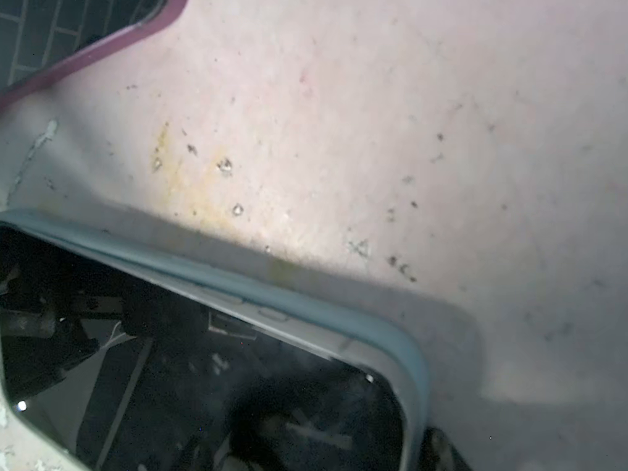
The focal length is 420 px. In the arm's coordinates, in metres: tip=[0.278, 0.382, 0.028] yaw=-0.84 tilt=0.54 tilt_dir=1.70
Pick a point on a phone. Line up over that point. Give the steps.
Phone: at (152, 351)
Spot straight below the gripper: (305, 451)
Gap right in the image ≈ -0.047 m
Gap up in the image ≈ 0.012 m
Image right, in the arm's axes = (cos(yaw), sin(yaw)) = (cos(-0.84), sin(-0.84)) = (0.667, -0.745)
Image up, in the arm's axes = (-sin(yaw), cos(yaw)) = (0.745, 0.667)
Move = gap right × image right + gap up × image up = -0.047 × (0.667, -0.745) + 0.012 × (0.745, 0.667) = (-0.022, 0.043) m
Target = tip + move = (0.278, 0.382) + (-0.022, 0.043) = (0.256, 0.425) m
Length of the move = √((-0.022)² + 0.043²) = 0.048 m
Already lined up (within 0.02 m)? 0.048 ≥ 0.02, so no
